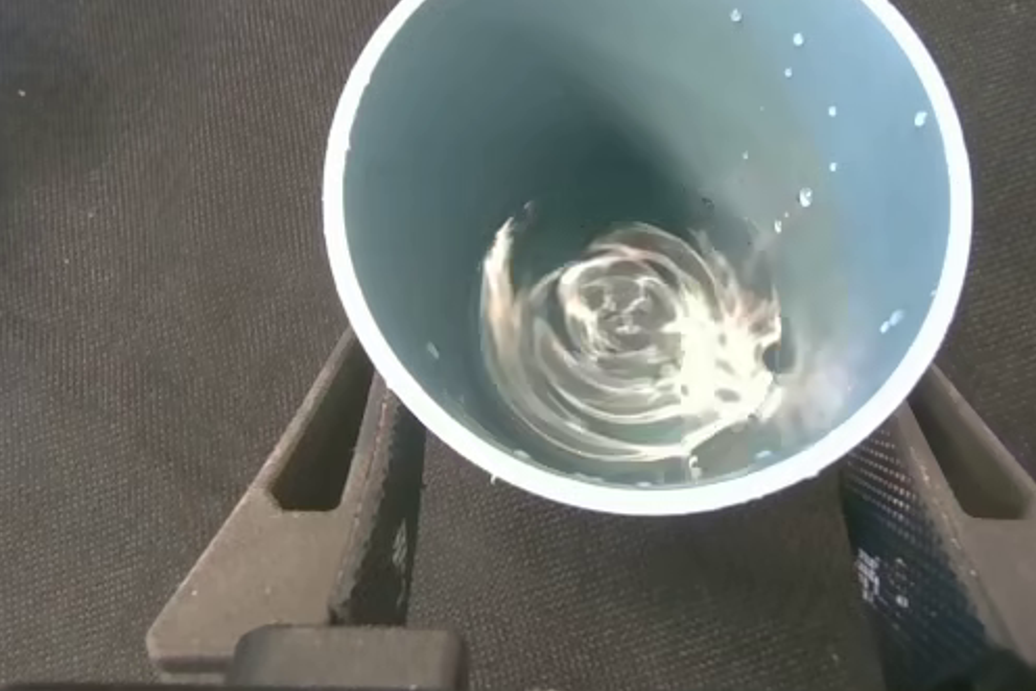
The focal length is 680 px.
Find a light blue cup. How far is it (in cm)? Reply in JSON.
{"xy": [587, 82], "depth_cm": 12.2}
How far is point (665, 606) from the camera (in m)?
0.163
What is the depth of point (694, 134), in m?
0.132
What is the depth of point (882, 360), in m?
0.084
